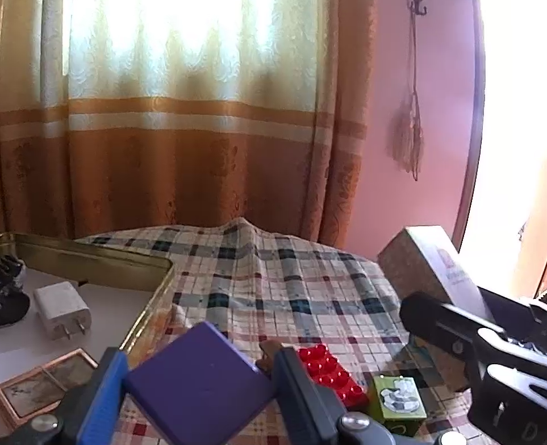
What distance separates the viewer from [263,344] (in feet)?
0.878

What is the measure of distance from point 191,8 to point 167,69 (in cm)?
15.2

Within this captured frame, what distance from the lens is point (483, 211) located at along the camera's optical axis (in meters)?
1.101

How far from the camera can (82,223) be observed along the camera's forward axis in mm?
654

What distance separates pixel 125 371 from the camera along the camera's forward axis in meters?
0.102

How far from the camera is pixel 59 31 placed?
52.7cm

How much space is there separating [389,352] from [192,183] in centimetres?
54.9

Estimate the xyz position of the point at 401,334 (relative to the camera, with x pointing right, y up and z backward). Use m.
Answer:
(0.129, -0.102, -0.310)

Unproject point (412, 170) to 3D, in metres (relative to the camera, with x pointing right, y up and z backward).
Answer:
(0.393, 0.150, -0.913)

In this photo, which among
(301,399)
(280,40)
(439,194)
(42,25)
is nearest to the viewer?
(301,399)

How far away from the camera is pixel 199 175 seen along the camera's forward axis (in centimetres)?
70.7

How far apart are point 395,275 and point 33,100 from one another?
2.459ft

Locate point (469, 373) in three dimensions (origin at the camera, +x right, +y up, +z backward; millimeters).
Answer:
(75, -51, -105)

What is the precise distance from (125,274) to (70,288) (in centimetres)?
5.7

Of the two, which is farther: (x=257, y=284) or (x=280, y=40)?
(x=280, y=40)

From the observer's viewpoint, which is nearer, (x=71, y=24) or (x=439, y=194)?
(x=71, y=24)

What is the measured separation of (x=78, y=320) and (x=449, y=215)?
1.084 meters

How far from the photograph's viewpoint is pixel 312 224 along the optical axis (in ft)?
2.429

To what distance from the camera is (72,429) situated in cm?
6.0

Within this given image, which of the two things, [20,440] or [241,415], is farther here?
[241,415]

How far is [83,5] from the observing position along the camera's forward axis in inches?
20.75

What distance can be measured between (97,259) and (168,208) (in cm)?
42.3

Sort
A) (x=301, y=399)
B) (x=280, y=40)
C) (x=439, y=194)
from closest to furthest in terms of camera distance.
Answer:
1. (x=301, y=399)
2. (x=280, y=40)
3. (x=439, y=194)
